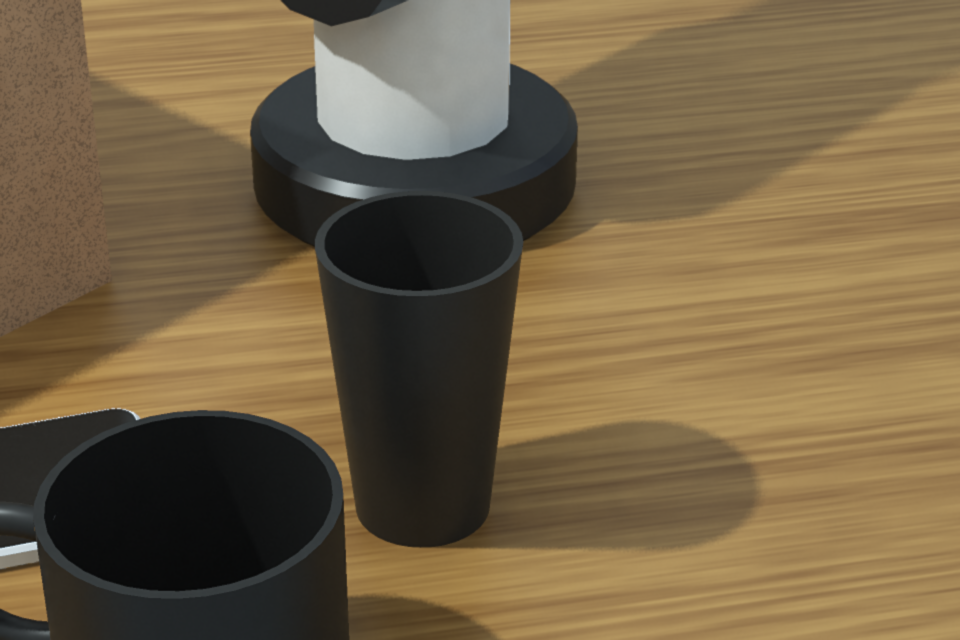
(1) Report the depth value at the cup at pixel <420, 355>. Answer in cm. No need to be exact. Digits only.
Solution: 62
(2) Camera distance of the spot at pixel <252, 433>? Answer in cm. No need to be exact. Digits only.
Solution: 61
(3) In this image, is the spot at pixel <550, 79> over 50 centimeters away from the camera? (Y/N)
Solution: Y
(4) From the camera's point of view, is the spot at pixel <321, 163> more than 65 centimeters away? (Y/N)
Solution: Y
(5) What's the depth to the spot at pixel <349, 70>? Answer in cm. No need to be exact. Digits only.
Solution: 82
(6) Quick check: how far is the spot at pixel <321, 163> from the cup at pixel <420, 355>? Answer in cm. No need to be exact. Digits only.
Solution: 22
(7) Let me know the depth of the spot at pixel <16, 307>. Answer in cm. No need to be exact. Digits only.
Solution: 78
